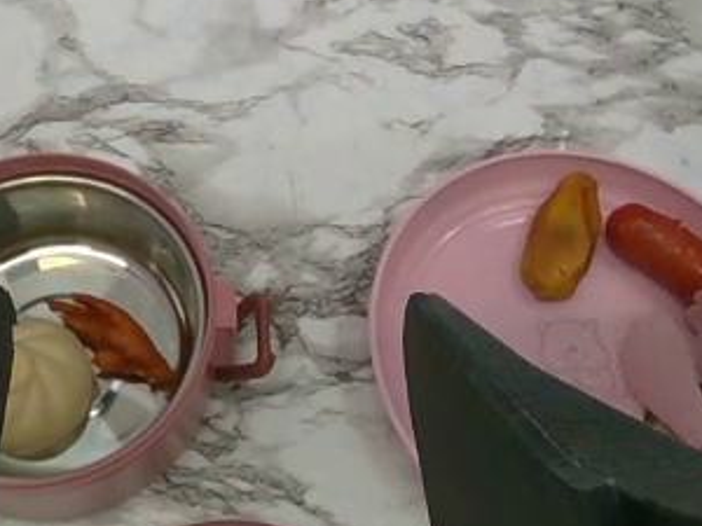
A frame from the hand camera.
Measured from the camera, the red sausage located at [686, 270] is 450 mm away.
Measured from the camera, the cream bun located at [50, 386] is 376 mm away.
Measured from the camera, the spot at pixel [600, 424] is 95 mm away.
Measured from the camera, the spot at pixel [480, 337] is 123 mm away.
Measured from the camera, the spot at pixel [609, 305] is 466 mm away.
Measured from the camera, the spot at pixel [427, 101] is 507 mm away.
